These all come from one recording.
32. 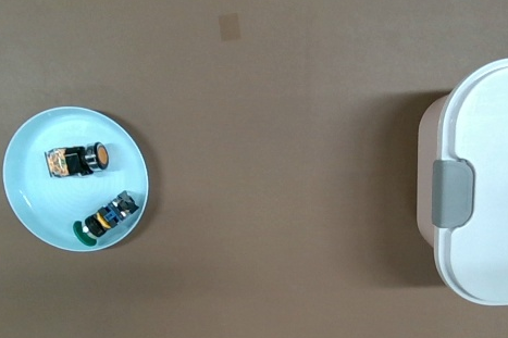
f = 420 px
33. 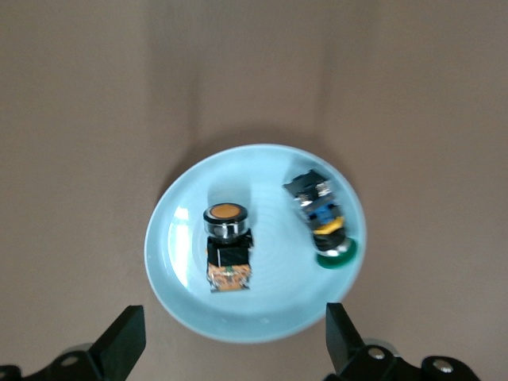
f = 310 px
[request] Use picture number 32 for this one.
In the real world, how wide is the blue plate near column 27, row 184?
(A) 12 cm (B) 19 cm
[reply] B
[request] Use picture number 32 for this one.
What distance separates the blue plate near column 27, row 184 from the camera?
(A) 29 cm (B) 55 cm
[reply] B
